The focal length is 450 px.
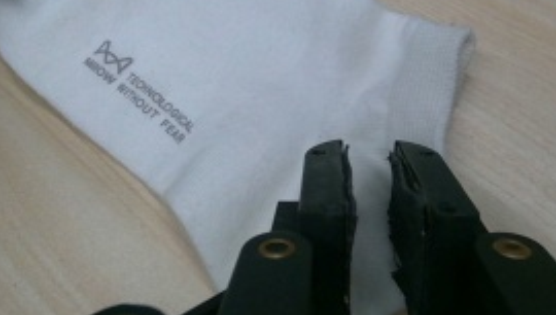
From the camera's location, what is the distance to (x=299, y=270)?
0.209 ft

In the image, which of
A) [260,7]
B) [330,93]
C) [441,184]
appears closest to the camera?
[441,184]

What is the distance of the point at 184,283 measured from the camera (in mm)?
110

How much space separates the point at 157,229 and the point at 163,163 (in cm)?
1.9

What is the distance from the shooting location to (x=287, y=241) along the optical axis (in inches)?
2.76

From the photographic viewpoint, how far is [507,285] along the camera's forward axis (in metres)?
0.058

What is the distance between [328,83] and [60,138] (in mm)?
85

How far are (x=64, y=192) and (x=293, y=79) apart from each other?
74mm

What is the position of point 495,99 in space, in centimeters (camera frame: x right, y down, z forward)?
(5.9, -1.6, 11.5)

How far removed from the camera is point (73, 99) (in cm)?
14.3

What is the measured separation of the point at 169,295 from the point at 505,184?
0.088 meters

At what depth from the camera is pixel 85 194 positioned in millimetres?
134

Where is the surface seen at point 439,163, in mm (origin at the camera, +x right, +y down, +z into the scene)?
(31, 1, 83)

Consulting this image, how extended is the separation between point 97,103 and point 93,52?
1.6 centimetres

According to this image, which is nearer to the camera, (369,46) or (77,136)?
(369,46)

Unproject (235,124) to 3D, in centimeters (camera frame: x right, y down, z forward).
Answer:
(-1.0, -0.8, 11.0)

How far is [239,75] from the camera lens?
4.66 inches

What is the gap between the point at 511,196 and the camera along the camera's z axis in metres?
0.106

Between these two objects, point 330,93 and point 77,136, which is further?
point 77,136

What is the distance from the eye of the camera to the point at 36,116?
147 mm

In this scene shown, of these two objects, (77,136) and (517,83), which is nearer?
(517,83)

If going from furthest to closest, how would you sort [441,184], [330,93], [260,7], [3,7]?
[3,7] > [260,7] > [330,93] > [441,184]

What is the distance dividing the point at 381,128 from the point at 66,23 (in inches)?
4.40
